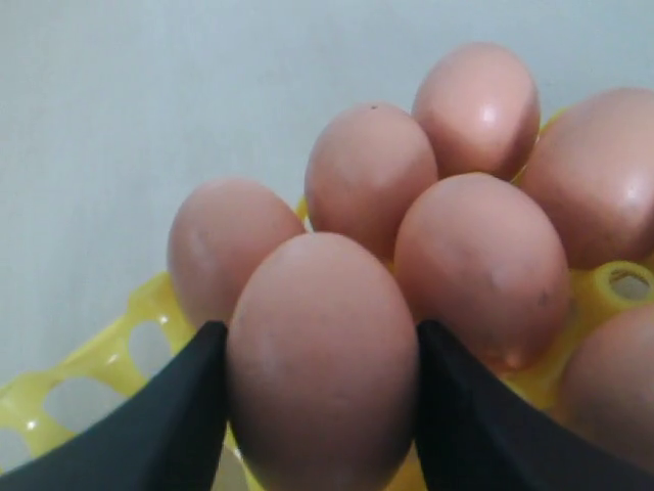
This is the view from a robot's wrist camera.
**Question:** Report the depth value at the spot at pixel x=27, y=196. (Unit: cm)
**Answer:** Roughly 29.3 cm from the viewpoint.

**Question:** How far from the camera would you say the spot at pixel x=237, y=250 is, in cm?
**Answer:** Its depth is about 14.1 cm.

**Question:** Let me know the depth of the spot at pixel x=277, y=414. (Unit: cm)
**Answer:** The depth is 9.4 cm.

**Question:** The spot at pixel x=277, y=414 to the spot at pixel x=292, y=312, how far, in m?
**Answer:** I get 0.019 m.

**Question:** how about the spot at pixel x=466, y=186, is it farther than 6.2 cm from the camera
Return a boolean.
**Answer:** true

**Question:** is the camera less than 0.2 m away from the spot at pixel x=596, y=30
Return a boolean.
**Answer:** false

